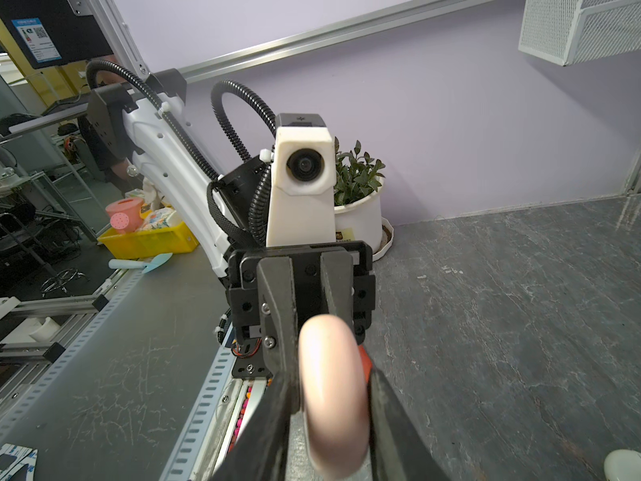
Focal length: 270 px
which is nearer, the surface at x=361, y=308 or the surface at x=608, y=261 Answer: The surface at x=361, y=308.
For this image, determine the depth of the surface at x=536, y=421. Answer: About 30.5 cm.
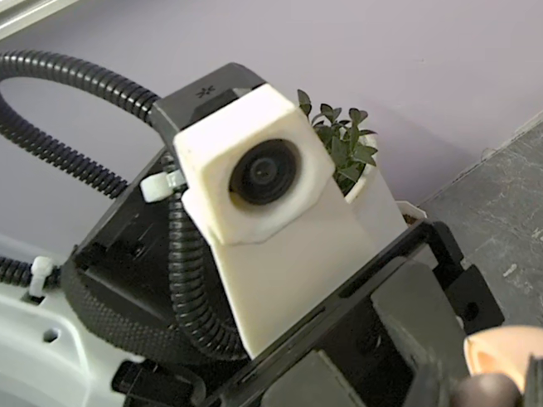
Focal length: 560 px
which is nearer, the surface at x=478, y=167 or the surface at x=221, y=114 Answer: The surface at x=221, y=114.
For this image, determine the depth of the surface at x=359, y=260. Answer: About 21.8 cm.
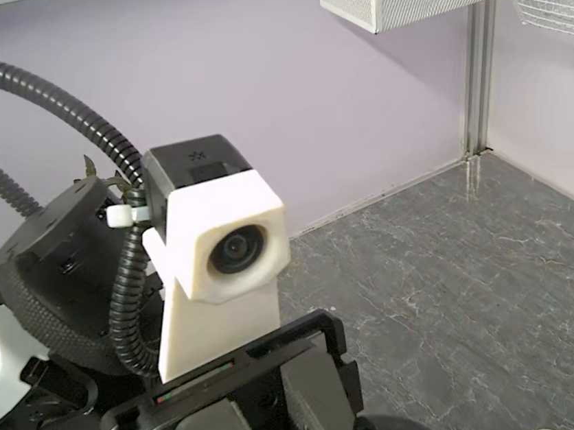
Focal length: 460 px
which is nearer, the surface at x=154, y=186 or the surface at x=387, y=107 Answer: The surface at x=154, y=186.
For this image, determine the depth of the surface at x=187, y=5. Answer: About 59.3 cm.
